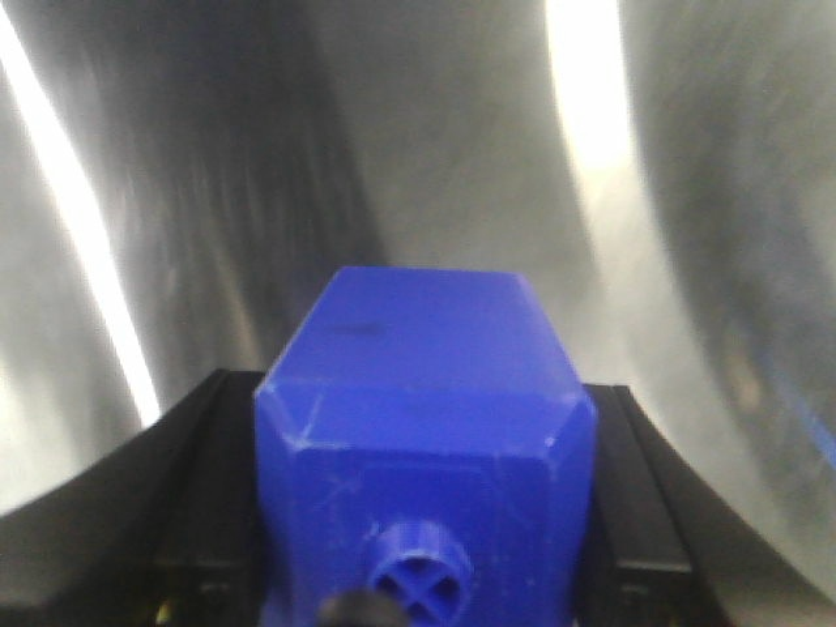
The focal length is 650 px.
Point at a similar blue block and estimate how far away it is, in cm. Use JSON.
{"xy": [425, 412], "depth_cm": 7.8}
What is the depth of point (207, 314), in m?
0.243
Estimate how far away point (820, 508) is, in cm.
27.7
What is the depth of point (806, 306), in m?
0.282
